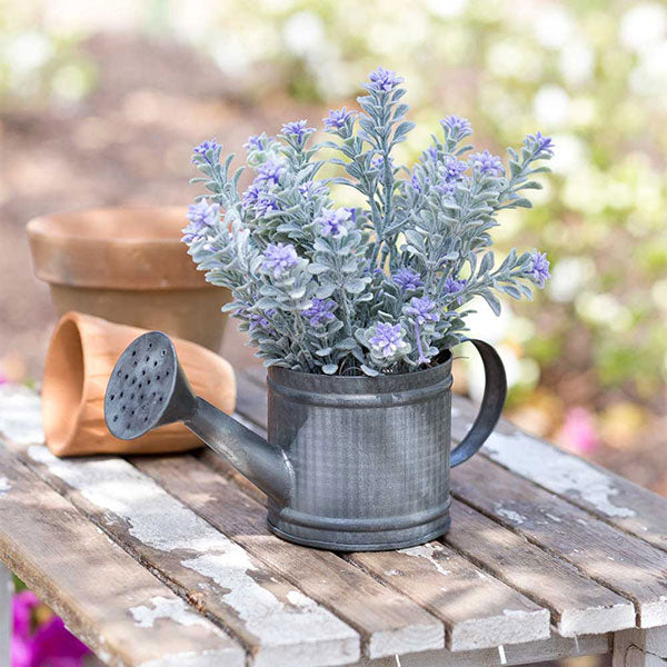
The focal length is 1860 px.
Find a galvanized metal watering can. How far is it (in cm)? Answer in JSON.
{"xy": [325, 441], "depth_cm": 101.0}
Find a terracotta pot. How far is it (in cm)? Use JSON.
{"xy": [128, 271], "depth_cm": 123.6}
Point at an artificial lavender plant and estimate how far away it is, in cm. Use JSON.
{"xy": [367, 248], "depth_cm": 103.0}
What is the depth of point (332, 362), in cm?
101.0
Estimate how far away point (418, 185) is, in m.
1.034
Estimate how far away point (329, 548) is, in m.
1.022
